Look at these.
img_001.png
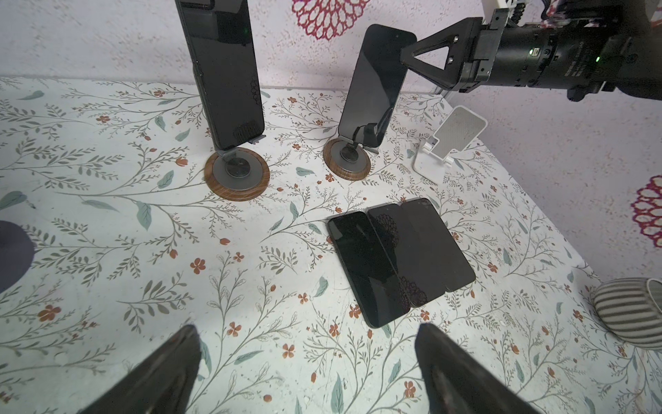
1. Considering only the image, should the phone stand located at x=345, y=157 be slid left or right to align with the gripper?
left
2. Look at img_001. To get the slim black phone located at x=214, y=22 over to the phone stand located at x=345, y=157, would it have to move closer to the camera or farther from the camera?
farther
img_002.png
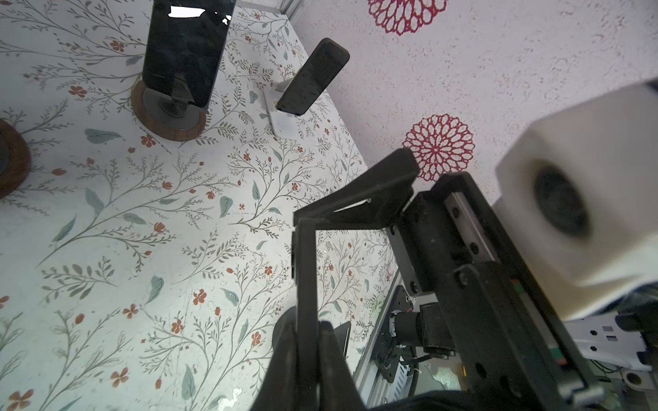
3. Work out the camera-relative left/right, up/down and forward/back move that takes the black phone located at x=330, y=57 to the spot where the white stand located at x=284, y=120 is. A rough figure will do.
left 9 cm; down 7 cm; forward 10 cm
